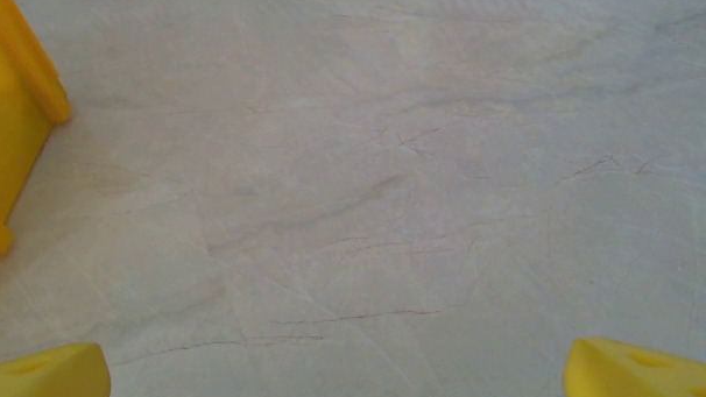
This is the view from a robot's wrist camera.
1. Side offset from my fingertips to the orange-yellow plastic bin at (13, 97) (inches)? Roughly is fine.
6 inches to the left
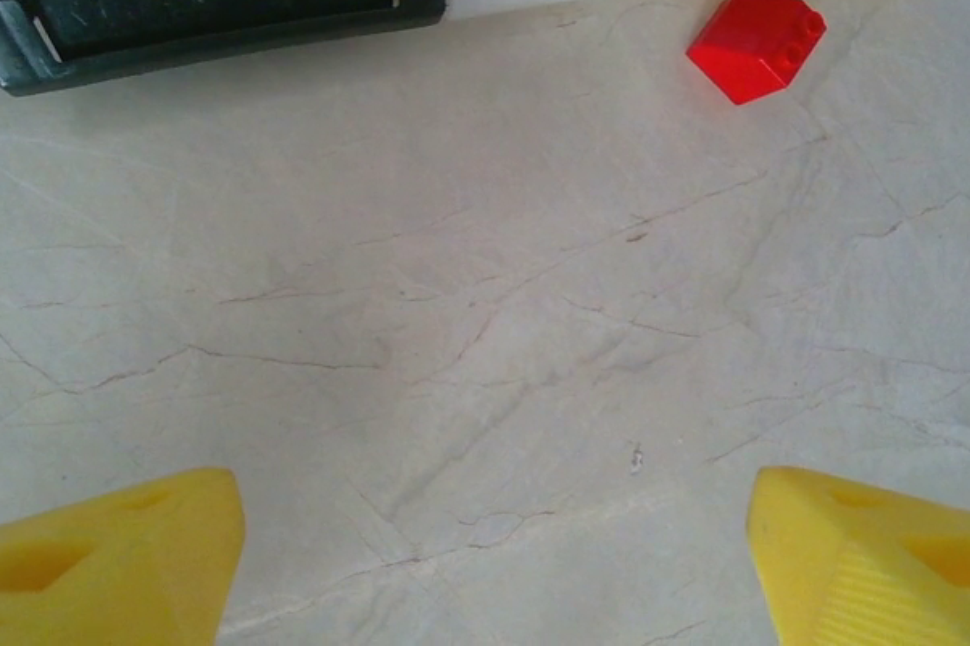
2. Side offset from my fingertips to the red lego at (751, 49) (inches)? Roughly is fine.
4 inches to the right
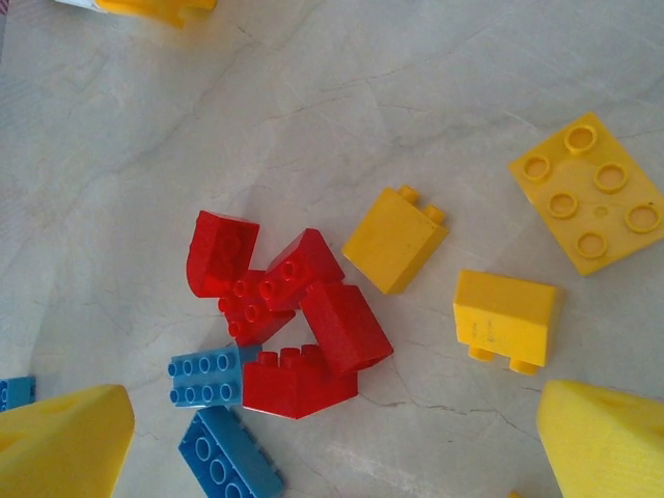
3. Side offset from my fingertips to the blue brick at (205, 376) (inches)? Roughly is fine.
3 inches to the left
